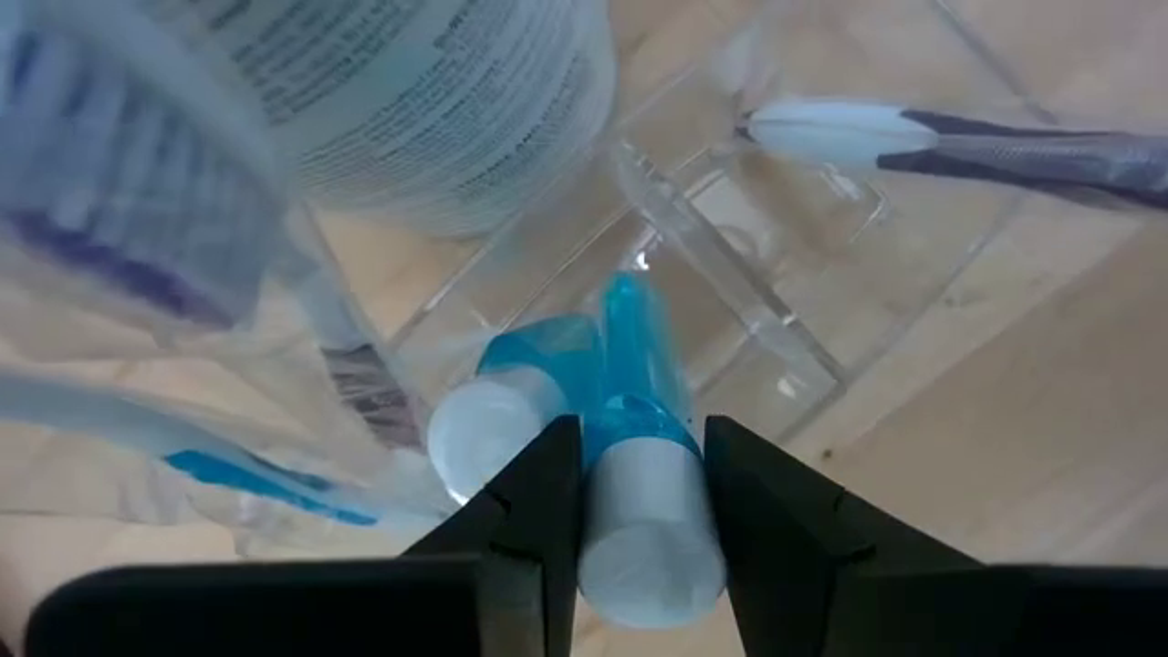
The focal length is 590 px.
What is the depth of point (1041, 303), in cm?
17.3
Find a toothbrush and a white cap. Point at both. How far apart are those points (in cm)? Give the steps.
Toothbrush: at (1092, 166), depth ≈ 16.7 cm
White cap: at (650, 553), depth ≈ 8.0 cm
Offset across the image ≈ 15.6 cm
Depth offset = 16.7 - 8.0 = 8.7 cm
Straight-line distance = √(offset across the image² + depth offset²) = √(15.6² + 8.7²) = 17.9 cm
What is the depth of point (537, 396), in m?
0.111
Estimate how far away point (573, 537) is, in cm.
8.0
